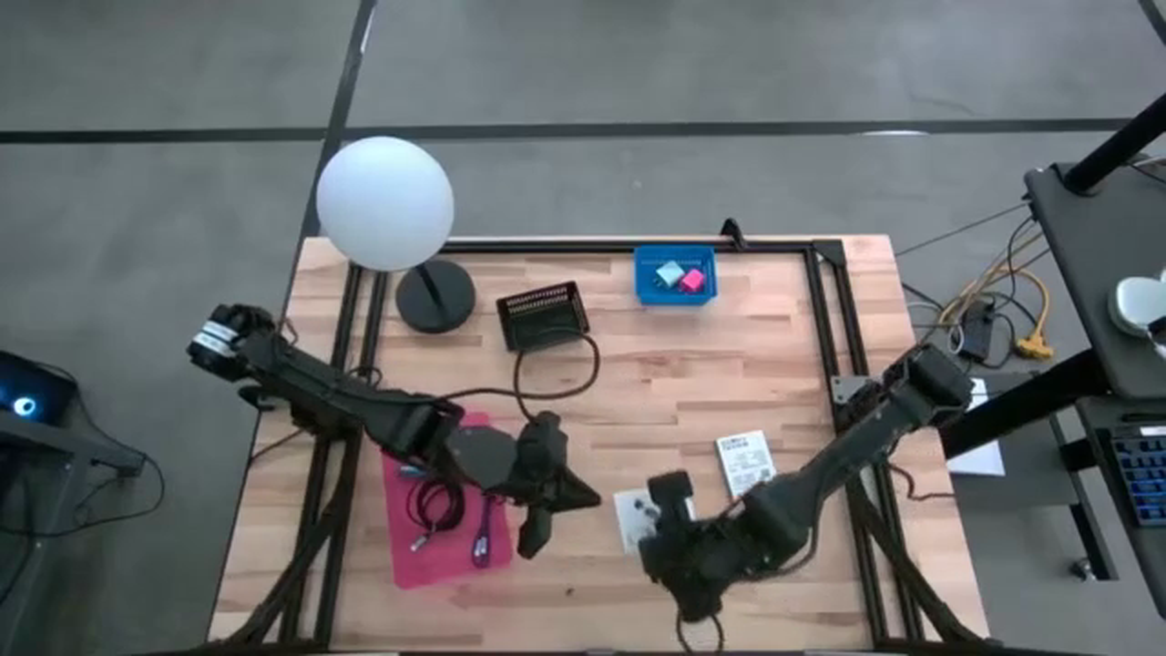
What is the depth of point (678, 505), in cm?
76.9
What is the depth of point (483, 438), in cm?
59.4
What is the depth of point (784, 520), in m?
0.613
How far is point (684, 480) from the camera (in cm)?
78.1
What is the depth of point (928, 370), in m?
0.660
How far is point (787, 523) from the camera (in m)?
0.611
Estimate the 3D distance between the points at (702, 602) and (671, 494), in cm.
16.3
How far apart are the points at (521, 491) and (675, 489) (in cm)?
21.5
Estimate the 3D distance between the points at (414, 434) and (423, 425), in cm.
1.4
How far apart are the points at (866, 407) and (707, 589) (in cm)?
44.6
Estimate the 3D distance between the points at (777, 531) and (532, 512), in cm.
26.2
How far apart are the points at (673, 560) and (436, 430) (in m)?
0.325
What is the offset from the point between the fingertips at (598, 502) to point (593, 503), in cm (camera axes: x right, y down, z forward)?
-0.7, 0.0, -0.8
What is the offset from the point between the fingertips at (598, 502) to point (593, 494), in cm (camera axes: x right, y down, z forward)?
-0.7, -1.1, -0.7
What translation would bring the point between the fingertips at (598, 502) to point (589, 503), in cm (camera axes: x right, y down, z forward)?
-1.2, -0.1, -1.0
